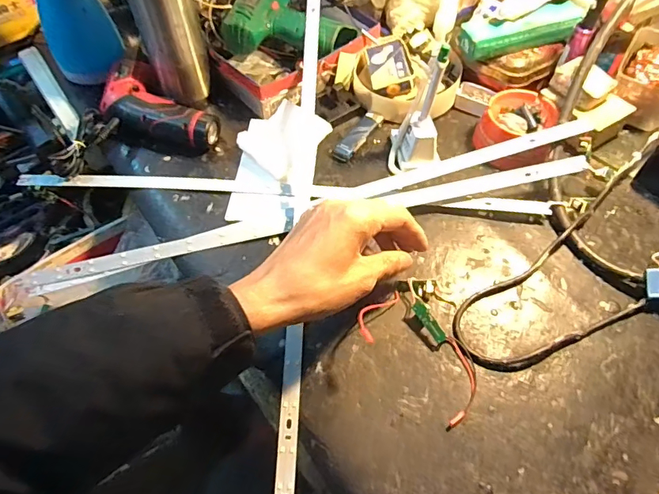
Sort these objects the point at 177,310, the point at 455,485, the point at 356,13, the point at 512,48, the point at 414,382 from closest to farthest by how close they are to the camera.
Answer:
the point at 177,310 < the point at 455,485 < the point at 414,382 < the point at 512,48 < the point at 356,13

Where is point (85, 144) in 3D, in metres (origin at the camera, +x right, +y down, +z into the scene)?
(-0.278, -0.117, 0.520)

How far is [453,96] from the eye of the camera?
544 mm

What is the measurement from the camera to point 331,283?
320mm

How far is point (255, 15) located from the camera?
53.8 cm

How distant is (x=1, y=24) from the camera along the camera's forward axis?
0.635 metres

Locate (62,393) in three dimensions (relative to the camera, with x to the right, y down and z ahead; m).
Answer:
(-0.152, 0.083, 0.264)

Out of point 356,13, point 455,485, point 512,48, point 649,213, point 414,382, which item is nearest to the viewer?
point 455,485

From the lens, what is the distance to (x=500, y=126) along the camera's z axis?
492mm

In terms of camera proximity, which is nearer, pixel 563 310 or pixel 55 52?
pixel 563 310

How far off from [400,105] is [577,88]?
0.618 ft

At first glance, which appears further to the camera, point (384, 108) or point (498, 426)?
point (384, 108)

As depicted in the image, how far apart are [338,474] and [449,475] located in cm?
8.4

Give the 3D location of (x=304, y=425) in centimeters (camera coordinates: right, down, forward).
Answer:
(-2.0, 14.6, 37.2)

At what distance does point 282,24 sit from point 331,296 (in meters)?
0.389

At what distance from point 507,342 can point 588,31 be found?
359 mm

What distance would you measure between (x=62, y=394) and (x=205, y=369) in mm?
78

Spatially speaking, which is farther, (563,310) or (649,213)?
(649,213)

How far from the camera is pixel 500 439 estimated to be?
1.163 ft

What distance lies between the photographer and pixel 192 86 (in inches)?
21.95

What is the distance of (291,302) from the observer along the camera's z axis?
30.9cm

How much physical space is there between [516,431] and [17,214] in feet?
2.131

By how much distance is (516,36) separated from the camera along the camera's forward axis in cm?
51.0
